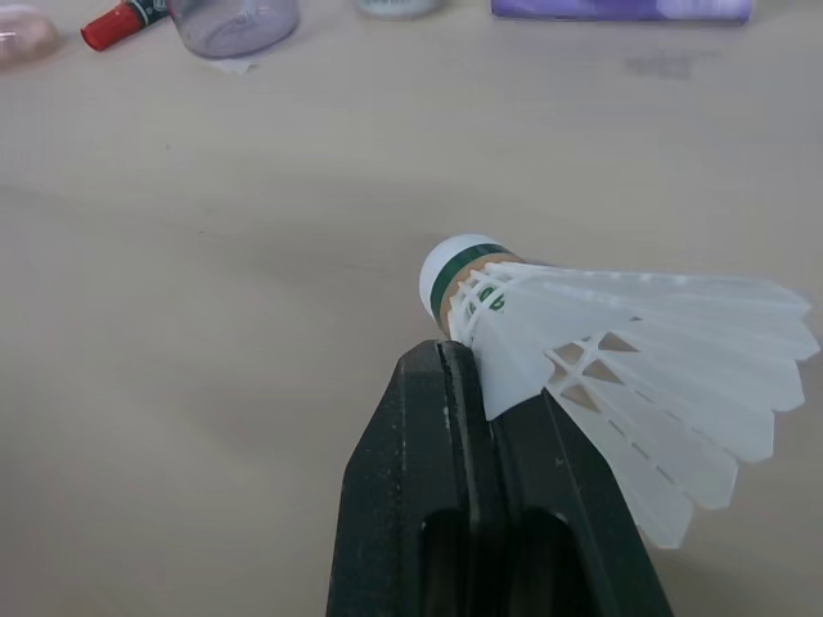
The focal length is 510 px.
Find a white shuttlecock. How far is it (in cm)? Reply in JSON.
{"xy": [615, 354], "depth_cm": 10.1}
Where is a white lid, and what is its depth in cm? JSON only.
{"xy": [455, 244], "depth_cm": 12.8}
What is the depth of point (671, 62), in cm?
21.7
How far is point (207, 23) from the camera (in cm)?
27.1
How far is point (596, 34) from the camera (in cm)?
24.2
